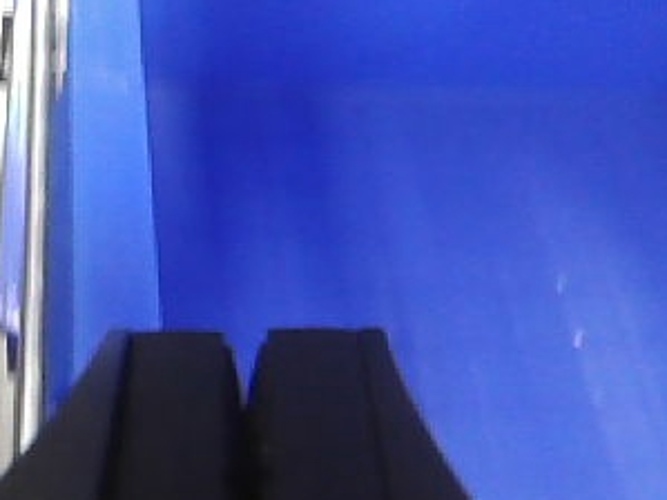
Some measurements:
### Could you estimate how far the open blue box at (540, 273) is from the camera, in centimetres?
43.4 cm

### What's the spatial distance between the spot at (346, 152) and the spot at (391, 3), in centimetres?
6.3 cm

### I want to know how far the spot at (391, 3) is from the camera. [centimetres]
42.5 cm

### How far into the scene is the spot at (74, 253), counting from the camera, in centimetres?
20.3 cm

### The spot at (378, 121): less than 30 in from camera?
Yes

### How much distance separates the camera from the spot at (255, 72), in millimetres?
448 mm

